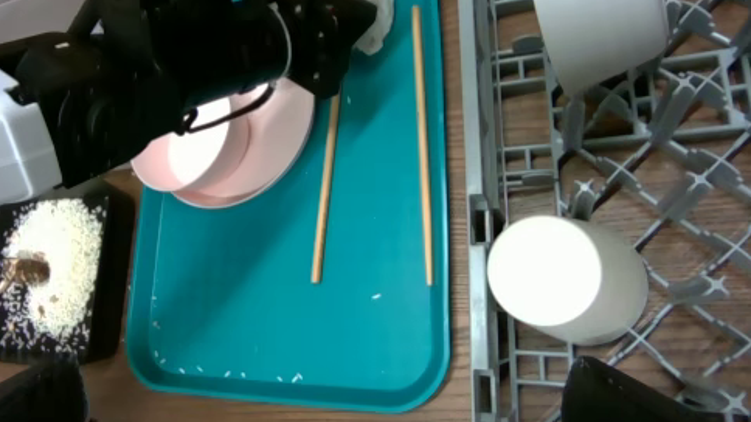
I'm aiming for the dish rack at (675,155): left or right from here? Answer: right
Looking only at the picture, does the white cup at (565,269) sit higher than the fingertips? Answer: yes
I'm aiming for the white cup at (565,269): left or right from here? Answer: right
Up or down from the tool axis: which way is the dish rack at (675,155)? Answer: down
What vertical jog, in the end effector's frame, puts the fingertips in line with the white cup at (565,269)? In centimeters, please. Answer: 6.4 centimeters down
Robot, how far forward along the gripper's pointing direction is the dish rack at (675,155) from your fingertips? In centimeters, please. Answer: ~23.7 centimeters
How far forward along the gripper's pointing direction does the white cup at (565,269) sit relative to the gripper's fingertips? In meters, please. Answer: ~0.141 meters
